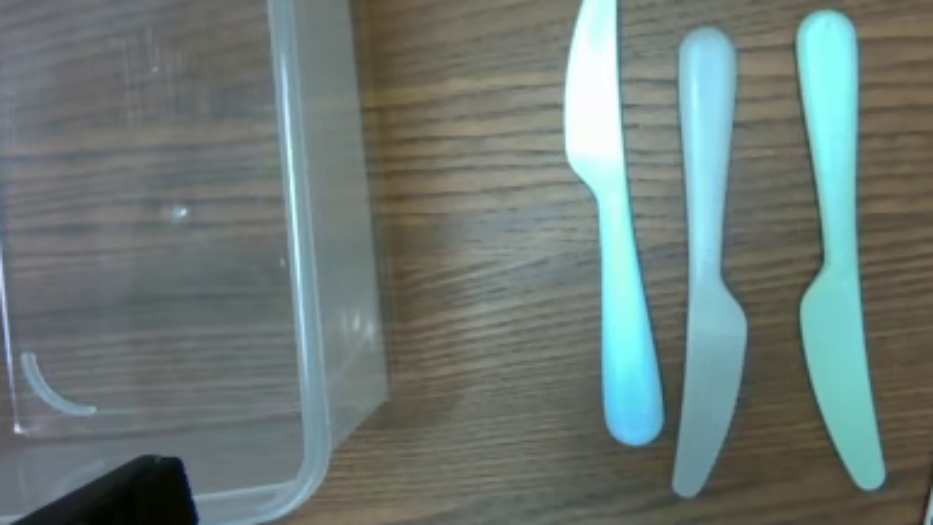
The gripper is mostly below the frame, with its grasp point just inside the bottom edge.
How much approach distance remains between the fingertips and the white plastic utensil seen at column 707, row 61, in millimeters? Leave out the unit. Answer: 224
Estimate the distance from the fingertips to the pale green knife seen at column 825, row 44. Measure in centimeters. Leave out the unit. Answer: 24.3
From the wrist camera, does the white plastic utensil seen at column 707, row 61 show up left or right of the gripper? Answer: right
